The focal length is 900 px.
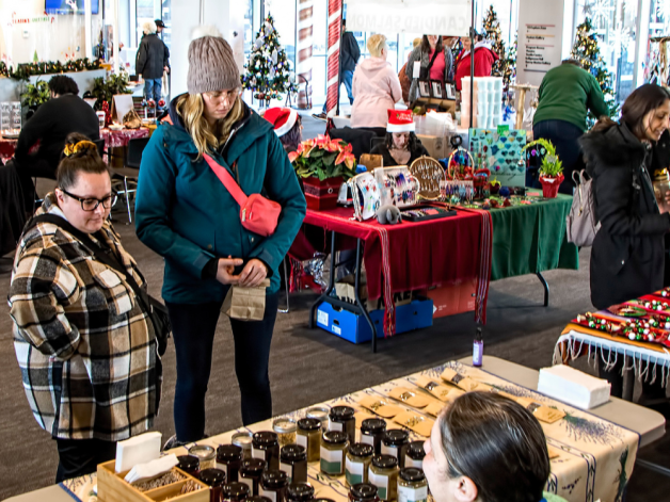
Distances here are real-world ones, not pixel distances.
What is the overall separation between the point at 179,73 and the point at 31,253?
387 cm

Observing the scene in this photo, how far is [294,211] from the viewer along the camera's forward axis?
9.44ft

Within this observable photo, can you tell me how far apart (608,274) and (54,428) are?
214 centimetres

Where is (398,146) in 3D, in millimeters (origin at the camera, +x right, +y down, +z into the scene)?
(363, -601, 5193)

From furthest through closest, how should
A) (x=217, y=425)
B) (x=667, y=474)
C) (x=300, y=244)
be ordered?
(x=300, y=244) → (x=217, y=425) → (x=667, y=474)

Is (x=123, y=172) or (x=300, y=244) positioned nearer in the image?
(x=300, y=244)

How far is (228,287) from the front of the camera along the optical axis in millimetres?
2742

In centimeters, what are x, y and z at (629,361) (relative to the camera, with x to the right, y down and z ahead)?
(100, 38, 310)

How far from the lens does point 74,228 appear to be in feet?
7.50

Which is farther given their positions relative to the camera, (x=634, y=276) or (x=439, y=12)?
(x=439, y=12)

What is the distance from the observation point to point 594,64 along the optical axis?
31.5ft

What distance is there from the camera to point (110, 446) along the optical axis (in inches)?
94.0

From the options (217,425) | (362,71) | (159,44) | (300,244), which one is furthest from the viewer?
(159,44)

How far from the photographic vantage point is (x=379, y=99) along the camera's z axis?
7.52 meters

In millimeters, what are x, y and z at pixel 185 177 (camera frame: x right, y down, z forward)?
(-449, -220, 2681)

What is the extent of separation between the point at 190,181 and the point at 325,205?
210 centimetres

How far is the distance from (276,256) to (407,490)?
1169 millimetres

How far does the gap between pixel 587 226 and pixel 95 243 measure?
6.72 ft

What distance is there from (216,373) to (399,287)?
0.99 m

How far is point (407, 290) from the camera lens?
457cm

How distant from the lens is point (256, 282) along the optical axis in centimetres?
270

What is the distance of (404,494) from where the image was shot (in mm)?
1753

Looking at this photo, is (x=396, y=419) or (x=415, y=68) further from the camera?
(x=415, y=68)
